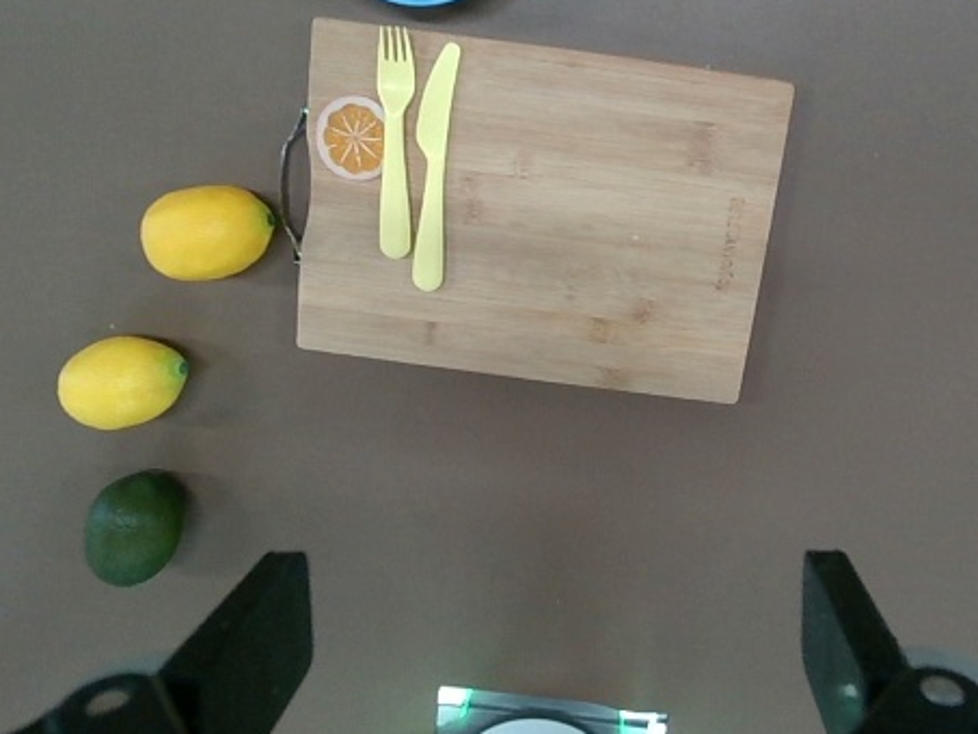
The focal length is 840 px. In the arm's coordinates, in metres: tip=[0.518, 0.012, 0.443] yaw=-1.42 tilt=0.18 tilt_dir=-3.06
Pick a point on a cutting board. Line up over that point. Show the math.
Cutting board: at (612, 180)
Where the gripper would land: (603, 177)
Offset right in the picture ≈ 0.006 m
Offset up in the picture ≈ -0.003 m
Picture right, in the arm's axes = (cos(yaw), sin(yaw)) = (cos(-1.42), sin(-1.42)) = (0.150, -0.989)
Picture up, in the arm's axes = (-sin(yaw), cos(yaw)) = (0.989, 0.150)
Move = offset right × picture right + offset up × picture up = 0.006 × (0.150, -0.989) + (-0.003) × (0.989, 0.150) = (-0.002, -0.006) m
Target = tip + move = (0.518, 0.012) + (-0.002, -0.006) = (0.516, 0.006) m
Length of the move = √((-0.002)² + (-0.006)²) = 0.006 m
Lined up already (within 0.02 m)? 0.006 < 0.02, so yes
